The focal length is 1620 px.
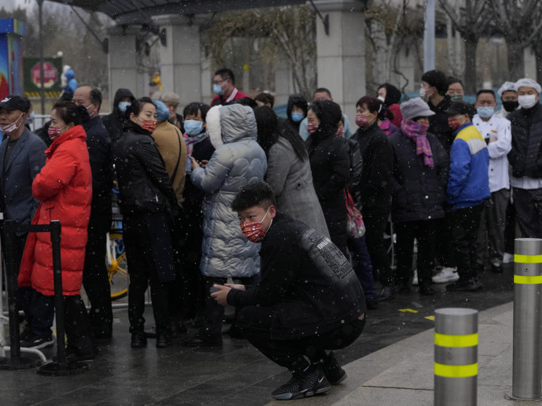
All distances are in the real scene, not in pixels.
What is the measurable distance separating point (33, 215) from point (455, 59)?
55.3m

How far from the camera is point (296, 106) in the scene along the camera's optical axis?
17.9m

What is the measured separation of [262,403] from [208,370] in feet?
5.34

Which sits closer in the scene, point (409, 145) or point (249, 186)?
point (249, 186)

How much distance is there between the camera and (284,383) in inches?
436

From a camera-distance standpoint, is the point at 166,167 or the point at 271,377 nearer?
the point at 271,377

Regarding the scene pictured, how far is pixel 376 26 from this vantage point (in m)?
57.0

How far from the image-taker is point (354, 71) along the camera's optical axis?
29265 millimetres

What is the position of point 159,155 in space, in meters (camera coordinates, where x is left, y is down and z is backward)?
(0.91, -0.39, -13.23)

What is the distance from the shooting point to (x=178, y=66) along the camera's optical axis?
3882 centimetres

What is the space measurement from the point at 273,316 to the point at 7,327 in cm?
566

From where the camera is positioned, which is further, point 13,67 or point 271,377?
point 13,67

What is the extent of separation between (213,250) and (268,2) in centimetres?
2382

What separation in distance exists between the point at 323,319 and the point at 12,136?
437cm

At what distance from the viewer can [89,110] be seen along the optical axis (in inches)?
544

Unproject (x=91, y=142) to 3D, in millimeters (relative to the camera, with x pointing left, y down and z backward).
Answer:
(1474, -499, -13307)

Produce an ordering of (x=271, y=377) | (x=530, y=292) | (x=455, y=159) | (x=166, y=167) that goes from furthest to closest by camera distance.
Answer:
(x=455, y=159) → (x=166, y=167) → (x=271, y=377) → (x=530, y=292)

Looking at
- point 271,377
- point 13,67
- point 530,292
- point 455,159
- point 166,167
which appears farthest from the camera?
point 13,67

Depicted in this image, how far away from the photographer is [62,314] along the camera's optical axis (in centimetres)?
1177

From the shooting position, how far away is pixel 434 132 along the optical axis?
17541 millimetres

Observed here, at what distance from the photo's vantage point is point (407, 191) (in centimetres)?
1638

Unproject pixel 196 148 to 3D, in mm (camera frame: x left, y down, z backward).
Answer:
(675, -489, -14571)

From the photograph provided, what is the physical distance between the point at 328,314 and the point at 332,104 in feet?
17.9
